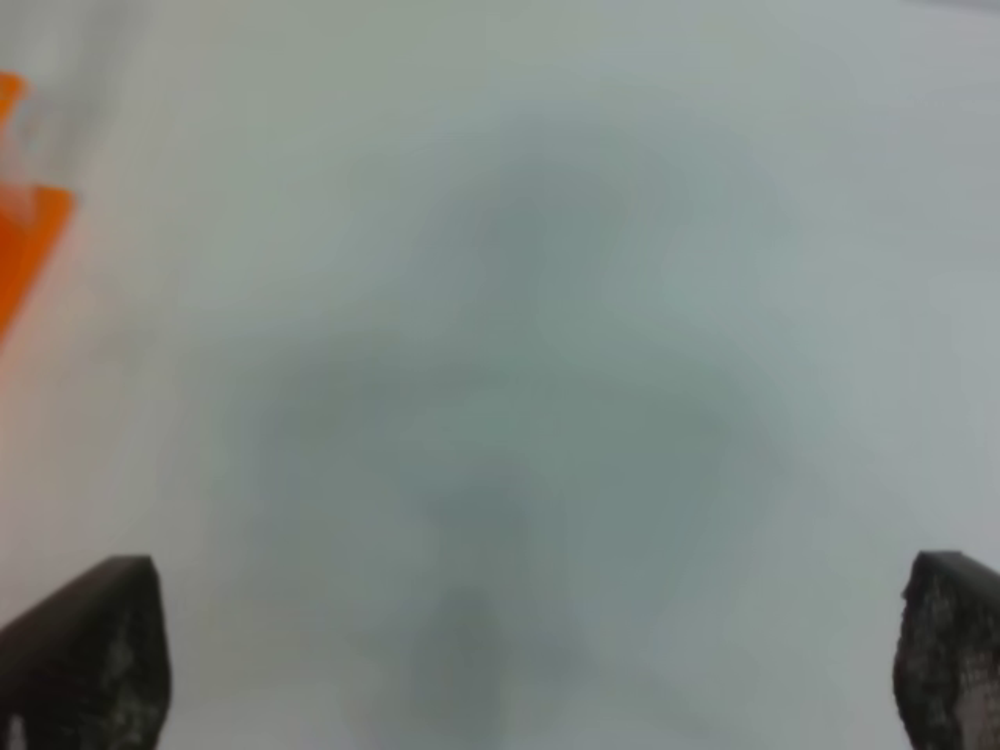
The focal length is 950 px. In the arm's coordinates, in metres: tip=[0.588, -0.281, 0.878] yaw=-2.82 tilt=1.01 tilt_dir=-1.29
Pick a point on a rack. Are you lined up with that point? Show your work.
Rack: at (24, 235)
Spot straight below the gripper: below the image
Error right in the image ≈ -0.135 m
Error up in the image ≈ 0.163 m
Image right, in the arm's axes = (cos(yaw), sin(yaw)) = (cos(-2.82), sin(-2.82)) = (-0.949, -0.316)
Image up, in the arm's axes = (-sin(yaw), cos(yaw)) = (0.316, -0.949)
Move = error right × image right + error up × image up = -0.135 × (-0.949, -0.316) + 0.163 × (0.316, -0.949) = (0.180, -0.112) m
Target = tip + move = (0.588, -0.281) + (0.180, -0.112) = (0.768, -0.393) m
Distance to move = √(0.180² + (-0.112)²) = 0.212 m
Lined up (within 0.02 m)? 0.212 ≥ 0.02, so no
